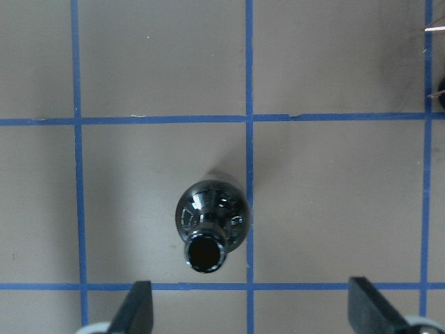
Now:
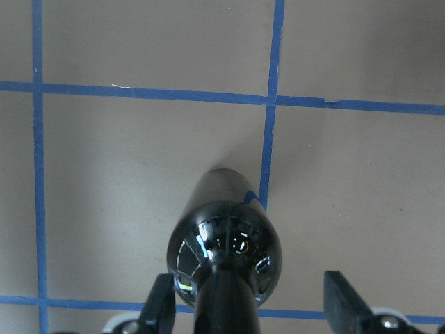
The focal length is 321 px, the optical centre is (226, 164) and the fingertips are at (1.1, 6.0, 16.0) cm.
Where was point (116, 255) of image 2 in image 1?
[139, 245]
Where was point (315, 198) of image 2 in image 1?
[290, 190]
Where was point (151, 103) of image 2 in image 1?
[160, 126]
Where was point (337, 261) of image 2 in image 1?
[313, 240]
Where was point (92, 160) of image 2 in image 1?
[118, 172]
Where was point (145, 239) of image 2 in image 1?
[161, 231]
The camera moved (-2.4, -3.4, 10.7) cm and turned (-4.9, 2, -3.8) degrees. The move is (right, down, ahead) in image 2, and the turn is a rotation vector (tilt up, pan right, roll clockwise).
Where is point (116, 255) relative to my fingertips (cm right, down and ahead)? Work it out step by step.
Same point in image 1: (139, 245)
Lens distortion: small
With the camera's turn undone = (139, 245) rotated by (4.9, -2, 3.8) degrees = (124, 211)
Parallax in y = 211 - 255 = -44 px
Pixels from centre = 211 - 164 = 47 px
Depth = (focal length * move down - pixels from centre * move ahead) / parallax = (321 * (-3.4) - 47 * 10.7) / (-44) = (-1091.4 - 502.9) / (-44) = -1594.3 / (-44) = 36.2 cm
Right of the camera = (x - centre x) * depth / focal length = (116 - 226) * 36.2 / 321 = -12.4 cm
Down from the camera = (y - centre y) * depth / focal length = (255 - 164) * 36.2 / 321 = 10.3 cm
Offset = (right, down, depth) - fingertips = (-12.4, 10.3, 36.2) - (1.1, 6.0, 16.0) = (-13.5, 4.3, 20.2) cm
Between the fingers? no
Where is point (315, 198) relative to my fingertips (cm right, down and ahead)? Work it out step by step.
Same point in image 1: (290, 190)
Lens distortion: small
With the camera's turn undone = (290, 190) rotated by (4.9, -2, 3.8) degrees = (277, 166)
Parallax in x = 277 - 315 = -38 px
Pixels from centre = 277 - 226 = 51 px
Depth = (focal length * move right - pixels from centre * move ahead) / parallax = (321 * (-2.4) - 51 * 10.7) / (-38) = (-770.4 - 545.7) / (-38) = -1316.1 / (-38) = 34.6 cm
Right of the camera = (x - centre x) * depth / focal length = (315 - 226) * 34.6 / 321 = 9.6 cm
Down from the camera = (y - centre y) * depth / focal length = (198 - 164) * 34.6 / 321 = 3.7 cm
Offset = (right, down, depth) - fingertips = (9.6, 3.7, 34.6) - (1.1, 6.0, 16.0) = (8.5, -2.3, 18.6) cm
Between the fingers? no
